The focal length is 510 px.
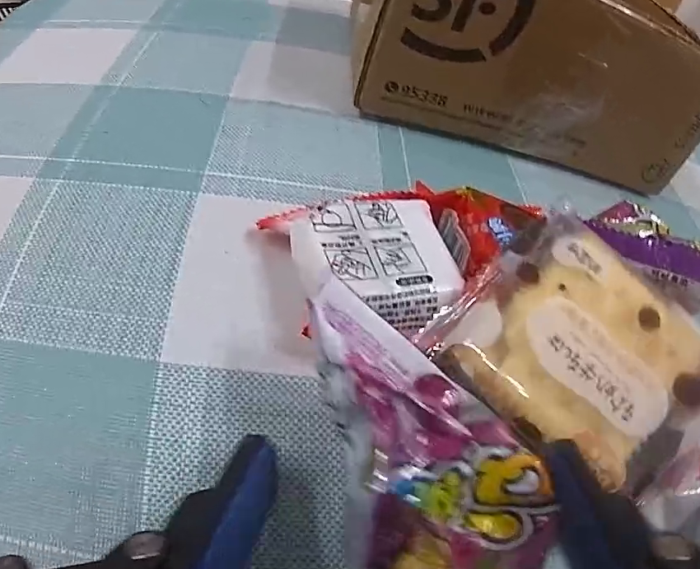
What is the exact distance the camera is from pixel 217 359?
185 millimetres

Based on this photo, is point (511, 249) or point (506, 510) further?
point (511, 249)

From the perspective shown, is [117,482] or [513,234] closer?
[117,482]

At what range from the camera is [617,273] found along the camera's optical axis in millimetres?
168

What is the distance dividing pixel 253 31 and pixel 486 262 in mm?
285

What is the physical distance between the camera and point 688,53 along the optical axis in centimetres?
25.1

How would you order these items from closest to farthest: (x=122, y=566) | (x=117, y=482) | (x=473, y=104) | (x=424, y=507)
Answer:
(x=122, y=566) < (x=424, y=507) < (x=117, y=482) < (x=473, y=104)

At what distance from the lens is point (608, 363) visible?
15.1cm

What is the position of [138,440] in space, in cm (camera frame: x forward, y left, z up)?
(15.8, 7.3, -5.2)

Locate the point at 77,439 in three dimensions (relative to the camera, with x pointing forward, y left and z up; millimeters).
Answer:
(152, 96, -51)

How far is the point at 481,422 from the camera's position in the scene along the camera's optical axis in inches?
4.62

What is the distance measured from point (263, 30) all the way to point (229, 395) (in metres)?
0.306

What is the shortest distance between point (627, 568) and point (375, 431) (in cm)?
6.4

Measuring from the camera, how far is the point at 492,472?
0.109 meters

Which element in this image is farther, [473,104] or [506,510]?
[473,104]

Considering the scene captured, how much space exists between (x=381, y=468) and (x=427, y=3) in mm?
246

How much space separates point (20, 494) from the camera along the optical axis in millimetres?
134

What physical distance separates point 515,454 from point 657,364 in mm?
79

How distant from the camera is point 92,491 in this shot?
0.142m

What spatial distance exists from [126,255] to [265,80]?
0.170m

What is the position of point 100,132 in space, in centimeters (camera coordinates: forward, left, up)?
(25.0, 14.0, 8.5)

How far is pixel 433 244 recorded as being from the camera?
205 mm

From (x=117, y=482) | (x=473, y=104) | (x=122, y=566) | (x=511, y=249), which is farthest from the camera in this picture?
(x=473, y=104)
